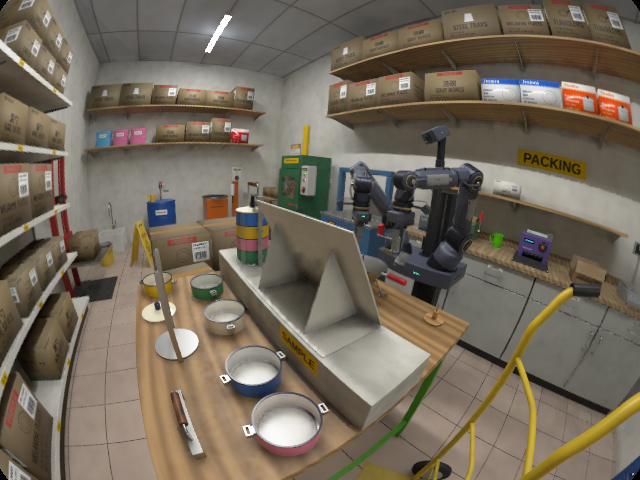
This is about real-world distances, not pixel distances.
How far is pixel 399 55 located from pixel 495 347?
2893 mm

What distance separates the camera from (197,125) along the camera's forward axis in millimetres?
3313

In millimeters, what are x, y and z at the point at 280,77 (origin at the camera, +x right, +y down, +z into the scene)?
(-866, -3563, 4311)

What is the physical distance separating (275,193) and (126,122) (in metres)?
3.16

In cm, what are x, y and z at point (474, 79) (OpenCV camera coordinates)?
(126.9, -131.8, 133.9)

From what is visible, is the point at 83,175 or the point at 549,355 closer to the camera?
the point at 549,355

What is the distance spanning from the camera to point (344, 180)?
2.91 m

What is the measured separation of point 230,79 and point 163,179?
7.679 ft

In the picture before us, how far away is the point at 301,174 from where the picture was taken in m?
3.15

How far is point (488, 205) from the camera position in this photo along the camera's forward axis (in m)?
1.85

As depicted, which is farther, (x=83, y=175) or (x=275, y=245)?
(x=83, y=175)

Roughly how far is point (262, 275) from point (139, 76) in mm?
4698

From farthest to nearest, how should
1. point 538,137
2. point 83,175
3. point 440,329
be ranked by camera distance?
point 83,175 → point 538,137 → point 440,329

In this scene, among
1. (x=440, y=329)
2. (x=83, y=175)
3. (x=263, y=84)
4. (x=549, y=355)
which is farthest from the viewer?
(x=263, y=84)

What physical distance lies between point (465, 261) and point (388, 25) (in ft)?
9.87

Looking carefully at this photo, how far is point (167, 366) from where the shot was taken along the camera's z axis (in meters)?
0.45

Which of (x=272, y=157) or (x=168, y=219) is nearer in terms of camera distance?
(x=168, y=219)

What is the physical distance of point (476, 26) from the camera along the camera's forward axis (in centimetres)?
112.0

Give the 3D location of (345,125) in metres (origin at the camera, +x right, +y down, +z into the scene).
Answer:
(0.350, -1.571, 2.985)

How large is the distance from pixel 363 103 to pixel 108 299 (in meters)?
3.56

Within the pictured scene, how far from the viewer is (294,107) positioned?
4.17 m

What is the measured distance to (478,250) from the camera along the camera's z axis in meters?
1.52

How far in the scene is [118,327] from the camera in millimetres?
1461
